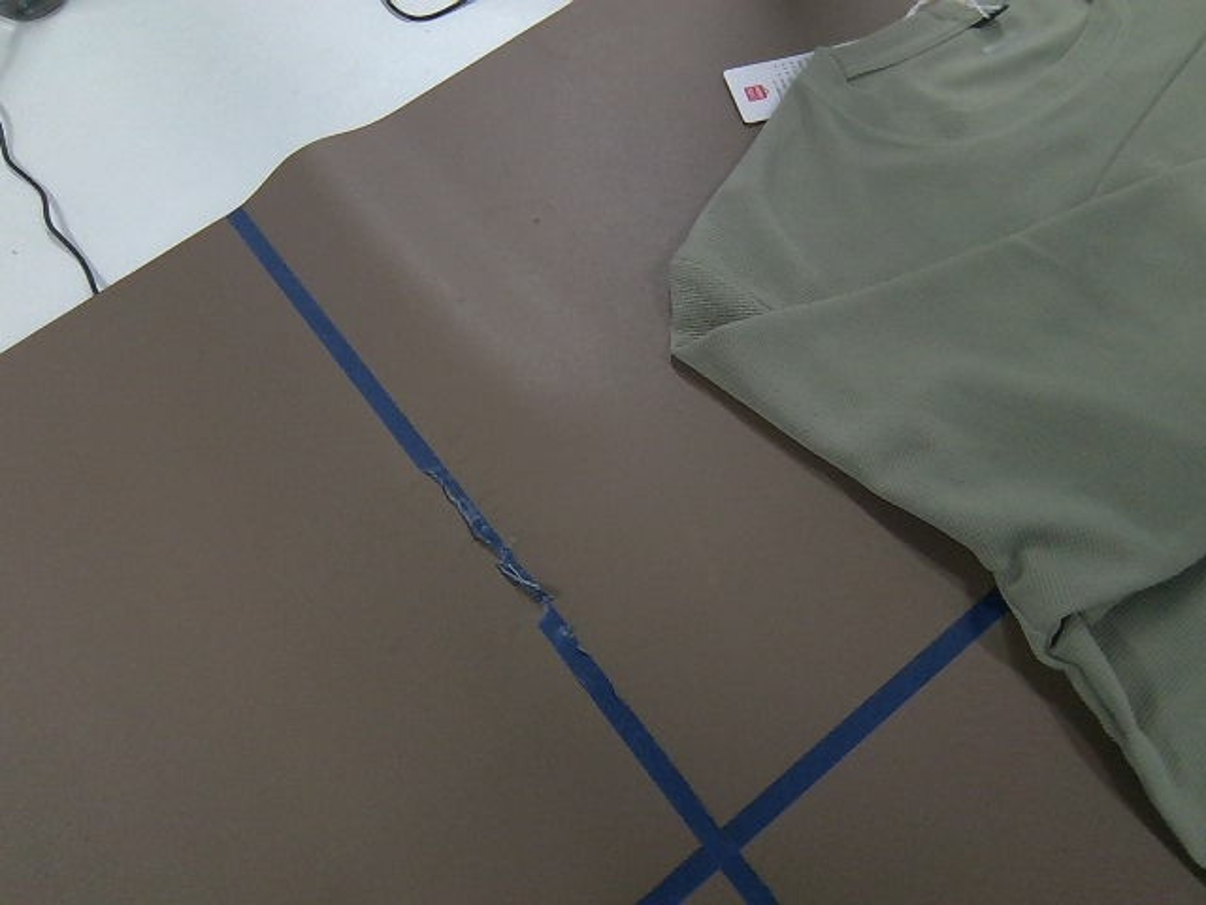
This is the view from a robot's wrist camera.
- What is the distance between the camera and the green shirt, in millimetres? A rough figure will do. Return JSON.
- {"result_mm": 427}
